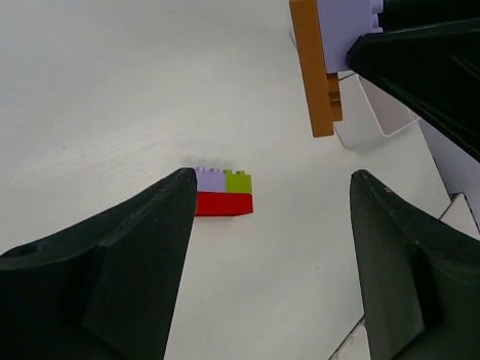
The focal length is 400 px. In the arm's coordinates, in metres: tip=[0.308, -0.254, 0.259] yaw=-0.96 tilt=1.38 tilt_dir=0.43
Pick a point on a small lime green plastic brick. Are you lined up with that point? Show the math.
Small lime green plastic brick: pixel (238, 182)
Where the gripper would land if lowered vertically: (72, 244)
Gap right in the picture ≈ 0.130 m
Gap up in the picture ≈ 0.070 m
Picture right, in the arm's axes = (cos(yaw), sin(yaw)) = (cos(-0.96), sin(-0.96)) = (0.574, -0.819)
Picture up, in the arm's axes = (-sin(yaw), cos(yaw)) = (0.819, 0.574)
Move = gap right × picture right + gap up × picture up = 0.130 × (0.574, -0.819) + 0.070 × (0.819, 0.574) = (0.132, -0.066) m
New position = tip + move = (0.308, -0.254) + (0.132, -0.066) = (0.440, -0.320) m
Distance to move = √(0.132² + (-0.066)²) = 0.148 m
Lined up (within 0.02 m)? 0.148 ≥ 0.02, so no
